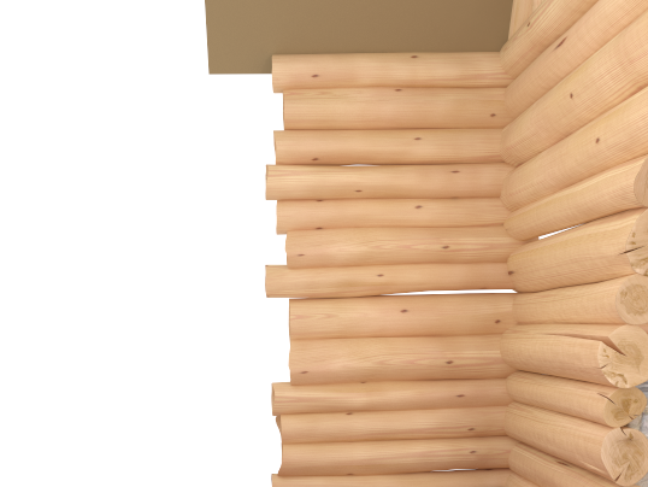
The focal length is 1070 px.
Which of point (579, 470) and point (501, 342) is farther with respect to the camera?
point (501, 342)

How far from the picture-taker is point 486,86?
10.8 metres

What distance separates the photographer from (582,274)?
8.46 metres

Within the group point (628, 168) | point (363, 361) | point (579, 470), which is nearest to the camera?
point (628, 168)

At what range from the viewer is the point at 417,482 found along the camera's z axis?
10.5m

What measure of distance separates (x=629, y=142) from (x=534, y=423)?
331 centimetres

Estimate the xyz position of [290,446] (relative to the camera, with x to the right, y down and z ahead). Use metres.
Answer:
(-0.33, 2.01, 10.48)

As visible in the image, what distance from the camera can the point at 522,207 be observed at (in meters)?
10.3

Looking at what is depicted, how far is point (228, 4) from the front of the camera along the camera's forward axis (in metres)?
10.4

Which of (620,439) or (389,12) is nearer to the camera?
(620,439)

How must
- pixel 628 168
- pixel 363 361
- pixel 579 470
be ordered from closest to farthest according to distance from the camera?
pixel 628 168 → pixel 579 470 → pixel 363 361

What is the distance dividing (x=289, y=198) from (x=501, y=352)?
102 inches

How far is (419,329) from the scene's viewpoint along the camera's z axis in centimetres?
1066

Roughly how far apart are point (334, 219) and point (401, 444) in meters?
2.33

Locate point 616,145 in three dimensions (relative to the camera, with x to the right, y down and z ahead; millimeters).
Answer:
(2010, -674, 7324)

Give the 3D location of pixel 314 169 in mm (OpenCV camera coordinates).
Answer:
(-85, -724, 10592)

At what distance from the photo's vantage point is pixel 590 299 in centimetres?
812

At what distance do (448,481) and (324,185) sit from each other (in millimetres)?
3200

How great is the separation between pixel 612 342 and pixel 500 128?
377 cm

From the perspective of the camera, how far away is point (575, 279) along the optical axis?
8.72 meters

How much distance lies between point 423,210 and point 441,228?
26cm

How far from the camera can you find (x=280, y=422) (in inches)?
425

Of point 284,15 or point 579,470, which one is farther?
point 284,15
